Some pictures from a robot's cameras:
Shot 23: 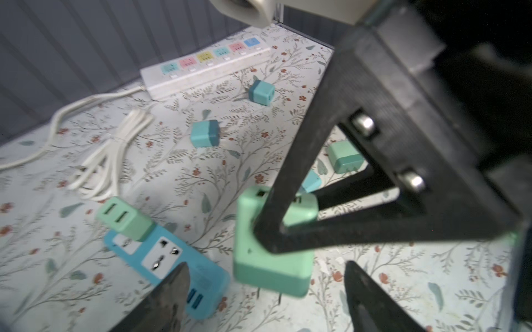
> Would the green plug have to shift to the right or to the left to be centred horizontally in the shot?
right
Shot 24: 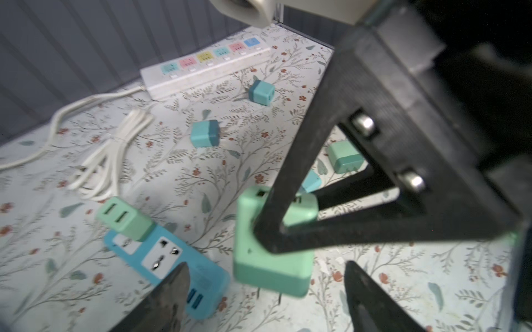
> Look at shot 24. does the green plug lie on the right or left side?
left
